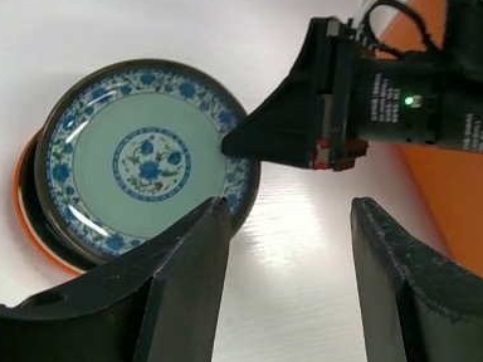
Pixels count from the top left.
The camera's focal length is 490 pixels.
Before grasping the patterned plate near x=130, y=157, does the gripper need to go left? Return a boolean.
True
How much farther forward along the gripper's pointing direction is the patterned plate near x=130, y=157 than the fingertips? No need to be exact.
Approximately 0.13 metres.
